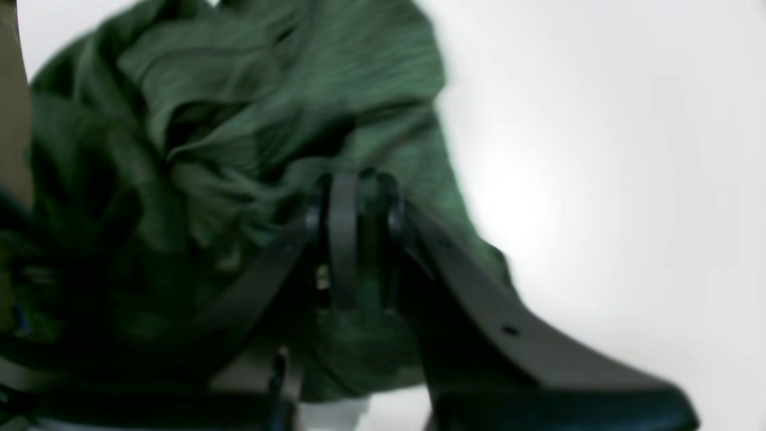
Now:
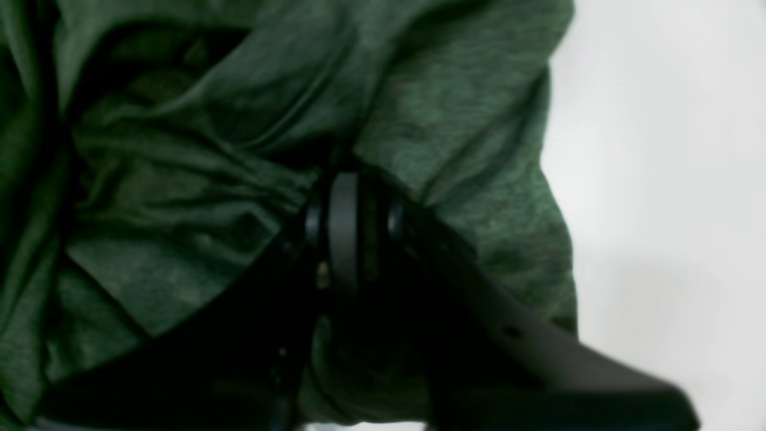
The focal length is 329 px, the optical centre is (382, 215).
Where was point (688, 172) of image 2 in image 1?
[659, 241]
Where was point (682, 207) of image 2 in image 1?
[658, 266]
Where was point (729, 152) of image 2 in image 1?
[688, 228]
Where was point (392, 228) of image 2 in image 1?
on the gripper
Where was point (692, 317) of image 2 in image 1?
[676, 354]
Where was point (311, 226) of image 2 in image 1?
on the gripper
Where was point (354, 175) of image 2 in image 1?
on the gripper
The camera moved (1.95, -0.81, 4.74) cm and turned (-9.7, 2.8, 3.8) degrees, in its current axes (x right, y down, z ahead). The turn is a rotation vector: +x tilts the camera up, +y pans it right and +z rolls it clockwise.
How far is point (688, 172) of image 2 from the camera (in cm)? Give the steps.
Same point in image 1: (659, 241)
Lens distortion: small
Without the rotation = (659, 241) rotated by (9.7, -2.8, -3.8) degrees = (633, 168)
Disparity in x = 633 - 688 = -55 px
Pixels from centre = 633 - 382 = 251 px
Depth = (focal length * move right - pixels from centre * move ahead) / disparity = (329 * 1.95 - 251 * 4.74) / (-55) = (641.55 - 1189.74) / (-55) = -548.19 / (-55) = 10.0 cm
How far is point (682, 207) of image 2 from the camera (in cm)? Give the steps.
Same point in image 1: (658, 266)
Lens distortion: small
Without the rotation = (658, 266) rotated by (9.7, -2.8, -3.8) degrees = (631, 192)
Disparity in x = 631 - 682 = -51 px
Pixels from centre = 631 - 382 = 249 px
Depth = (focal length * move right - pixels from centre * move ahead) / disparity = (329 * 1.95 - 249 * 4.74) / (-51) = (641.55 - 1180.26) / (-51) = -538.71 / (-51) = 10.6 cm
